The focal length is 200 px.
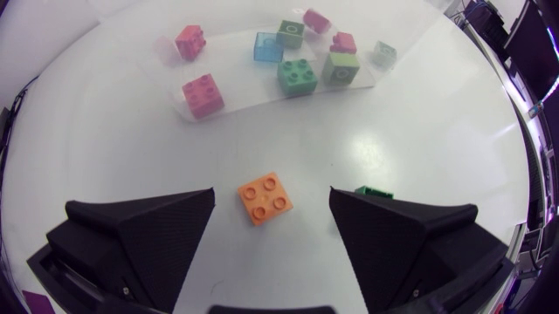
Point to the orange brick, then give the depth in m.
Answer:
(265, 198), 0.141 m

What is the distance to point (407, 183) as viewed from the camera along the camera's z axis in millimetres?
168

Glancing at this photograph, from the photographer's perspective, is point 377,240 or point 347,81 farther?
point 347,81

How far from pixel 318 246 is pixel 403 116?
178 mm

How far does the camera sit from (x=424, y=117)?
20.4 centimetres

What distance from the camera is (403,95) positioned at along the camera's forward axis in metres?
0.214

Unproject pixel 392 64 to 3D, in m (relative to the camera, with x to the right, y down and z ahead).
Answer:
(0.129, -0.083, 0.171)

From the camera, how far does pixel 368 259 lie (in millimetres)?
63

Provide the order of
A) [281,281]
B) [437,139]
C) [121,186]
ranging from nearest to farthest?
[281,281] → [121,186] → [437,139]

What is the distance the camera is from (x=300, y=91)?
19.0 centimetres

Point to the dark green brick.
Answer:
(374, 191)

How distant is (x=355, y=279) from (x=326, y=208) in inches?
2.91

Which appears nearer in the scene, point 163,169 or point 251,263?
point 251,263

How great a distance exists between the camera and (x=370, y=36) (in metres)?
0.122

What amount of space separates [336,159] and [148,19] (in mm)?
392

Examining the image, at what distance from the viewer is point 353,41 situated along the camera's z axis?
0.127 meters

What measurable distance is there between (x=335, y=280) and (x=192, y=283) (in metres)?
0.121

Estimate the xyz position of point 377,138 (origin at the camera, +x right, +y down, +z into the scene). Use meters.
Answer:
(0.112, -0.004, 0.187)

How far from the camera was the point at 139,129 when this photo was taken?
17.7cm
